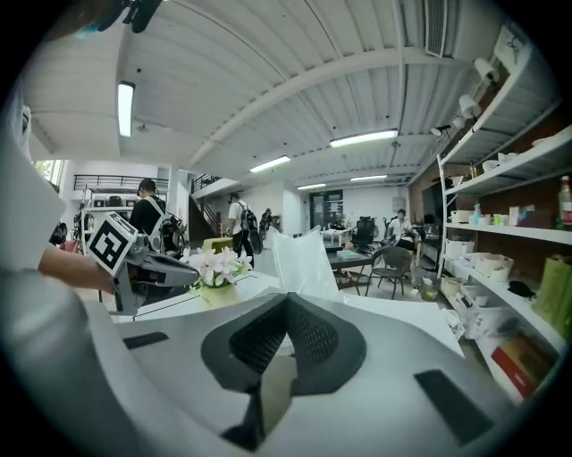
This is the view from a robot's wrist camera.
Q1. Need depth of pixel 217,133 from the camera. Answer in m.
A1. Depth: 2.140 metres.

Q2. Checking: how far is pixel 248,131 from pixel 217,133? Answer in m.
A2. Roughly 0.600 metres.

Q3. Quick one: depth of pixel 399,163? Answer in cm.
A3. 344.0 centimetres.

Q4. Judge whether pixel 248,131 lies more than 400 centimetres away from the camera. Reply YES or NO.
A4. NO

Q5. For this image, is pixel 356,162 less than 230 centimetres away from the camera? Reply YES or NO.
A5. NO

